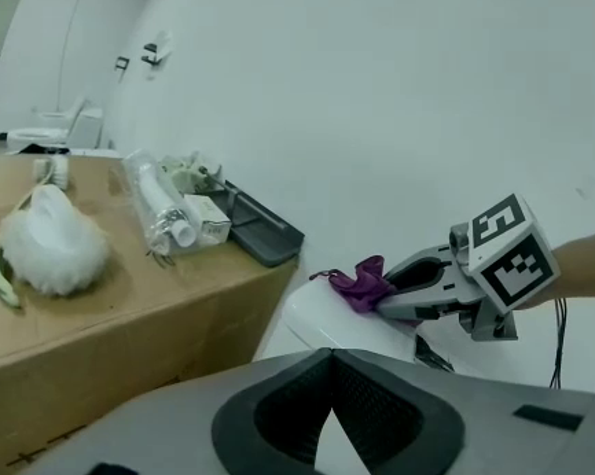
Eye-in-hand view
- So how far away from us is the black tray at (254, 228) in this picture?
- The camera is 19.0 in from the black tray at (254, 228).
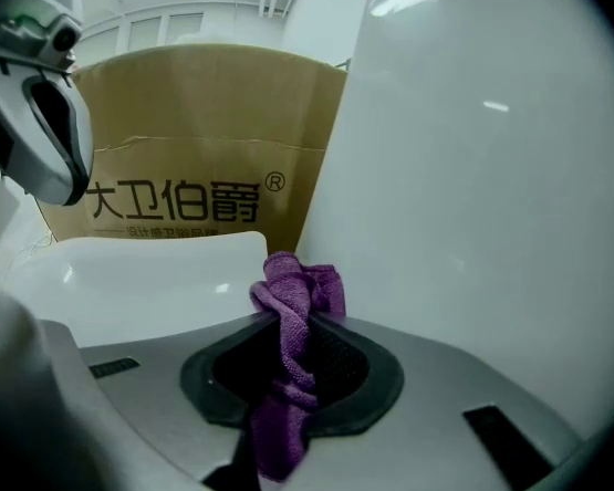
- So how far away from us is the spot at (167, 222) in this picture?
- The camera is 9.8 in from the spot at (167, 222).
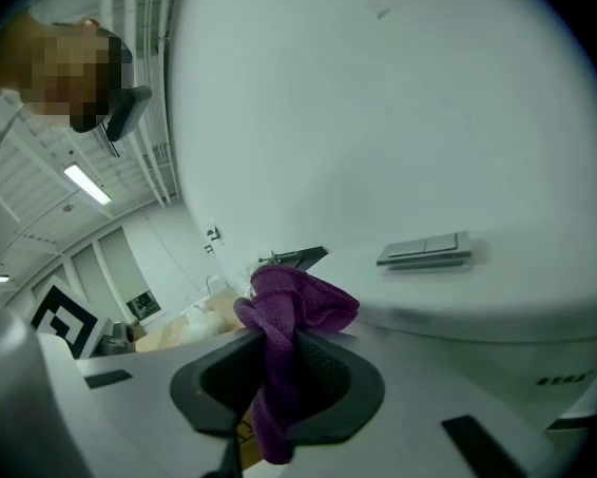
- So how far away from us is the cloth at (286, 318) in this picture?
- The camera is 3.8 in from the cloth at (286, 318).
